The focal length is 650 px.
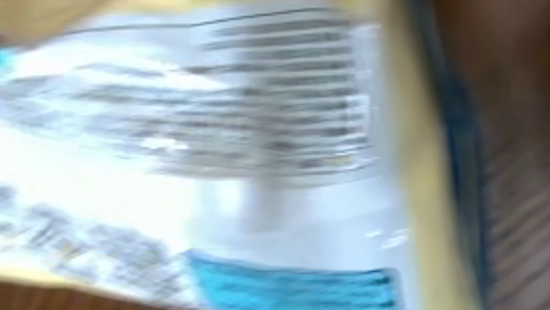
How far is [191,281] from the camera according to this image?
19.8 cm

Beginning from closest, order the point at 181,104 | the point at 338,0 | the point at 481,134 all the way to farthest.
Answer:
the point at 338,0
the point at 181,104
the point at 481,134

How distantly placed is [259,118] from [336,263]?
0.150 ft

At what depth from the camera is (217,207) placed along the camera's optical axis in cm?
17.7

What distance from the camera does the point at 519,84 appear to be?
7.29 inches

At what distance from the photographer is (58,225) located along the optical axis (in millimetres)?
210

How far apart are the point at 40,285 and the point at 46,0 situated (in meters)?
0.138

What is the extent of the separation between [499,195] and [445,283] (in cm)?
3.7

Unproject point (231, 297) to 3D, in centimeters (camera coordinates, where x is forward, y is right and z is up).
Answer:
(19.4, -1.4, -4.4)

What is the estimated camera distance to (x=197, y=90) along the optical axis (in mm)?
163

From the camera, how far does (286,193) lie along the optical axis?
0.554 ft

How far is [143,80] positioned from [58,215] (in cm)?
6.9

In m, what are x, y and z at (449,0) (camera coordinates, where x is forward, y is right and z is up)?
(0.181, 0.045, 0.040)

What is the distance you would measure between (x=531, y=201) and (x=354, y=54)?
0.275ft

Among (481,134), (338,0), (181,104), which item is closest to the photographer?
(338,0)

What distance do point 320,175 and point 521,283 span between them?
85 millimetres

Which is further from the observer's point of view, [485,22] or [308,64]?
[485,22]

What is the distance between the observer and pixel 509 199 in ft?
0.650

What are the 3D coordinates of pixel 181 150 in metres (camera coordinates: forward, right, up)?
(0.173, -0.026, 0.001)

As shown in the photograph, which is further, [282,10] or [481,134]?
[481,134]

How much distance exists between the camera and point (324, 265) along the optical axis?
17.7cm

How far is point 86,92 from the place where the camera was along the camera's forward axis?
17.4 cm

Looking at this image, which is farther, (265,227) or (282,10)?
(265,227)
